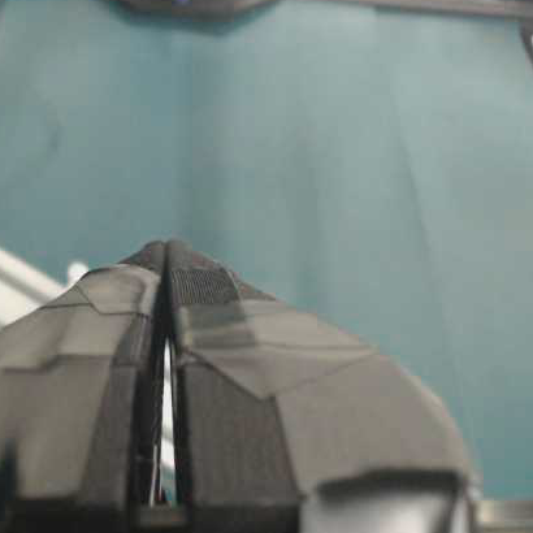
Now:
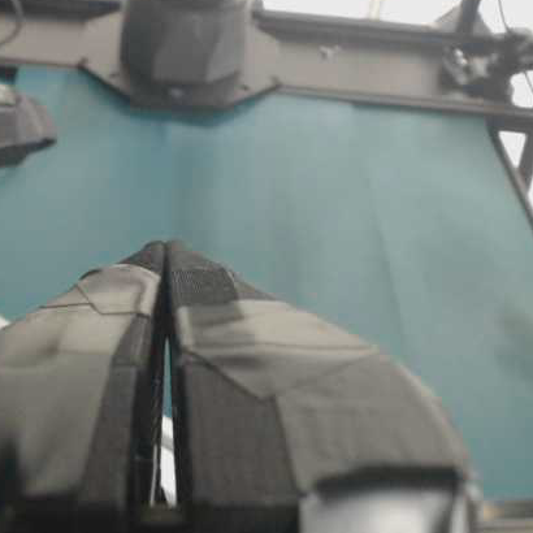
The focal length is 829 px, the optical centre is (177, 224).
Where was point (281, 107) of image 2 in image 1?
[297, 12]
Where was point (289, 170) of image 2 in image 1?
[305, 81]
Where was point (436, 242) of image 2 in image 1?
[464, 157]
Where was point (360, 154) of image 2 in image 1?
[382, 62]
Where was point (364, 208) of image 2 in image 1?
[387, 121]
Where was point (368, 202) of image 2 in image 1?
[391, 114]
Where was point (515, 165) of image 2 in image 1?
out of view
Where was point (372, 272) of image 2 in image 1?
[396, 191]
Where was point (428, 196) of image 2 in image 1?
[456, 108]
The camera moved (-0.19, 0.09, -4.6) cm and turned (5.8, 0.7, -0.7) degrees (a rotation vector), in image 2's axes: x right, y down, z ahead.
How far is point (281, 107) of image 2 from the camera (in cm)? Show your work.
In image 1: (297, 12)
Lens distortion: small
With the camera's turn undone = (297, 12) rotated by (-5.8, -0.7, 0.7) degrees = (286, 101)
Disparity in y = 101 - 107 = -6 px, too small to triangulate
Depth ≈ 81.0 cm
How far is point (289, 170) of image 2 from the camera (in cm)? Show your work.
In image 1: (305, 81)
Lens distortion: small
With the camera's turn undone = (305, 81) rotated by (-5.8, -0.7, 0.7) degrees = (294, 168)
Disparity in x = 294 - 289 = 5 px, too small to triangulate
Depth ≈ 72.9 cm
